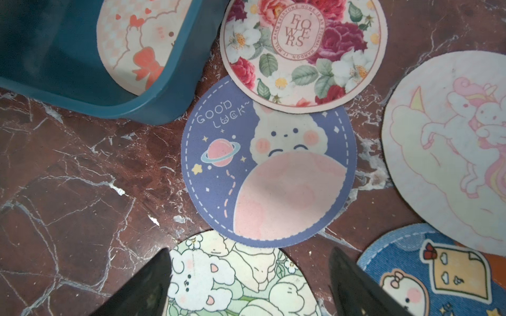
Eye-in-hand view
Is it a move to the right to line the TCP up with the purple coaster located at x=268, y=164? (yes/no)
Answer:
Yes
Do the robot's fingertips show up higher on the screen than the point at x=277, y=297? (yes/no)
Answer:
Yes.
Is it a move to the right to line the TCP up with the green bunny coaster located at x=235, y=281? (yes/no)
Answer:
No
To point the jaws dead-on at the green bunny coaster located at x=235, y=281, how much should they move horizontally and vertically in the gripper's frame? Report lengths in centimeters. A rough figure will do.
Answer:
Go 1 centimeter left and 9 centimeters down.
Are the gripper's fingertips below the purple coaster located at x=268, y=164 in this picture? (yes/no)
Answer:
Yes.
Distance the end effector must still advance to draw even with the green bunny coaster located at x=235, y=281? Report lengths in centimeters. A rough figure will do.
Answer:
4 centimeters forward.
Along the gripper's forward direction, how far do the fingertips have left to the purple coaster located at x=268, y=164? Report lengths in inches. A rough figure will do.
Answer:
The purple coaster located at x=268, y=164: 4 inches.
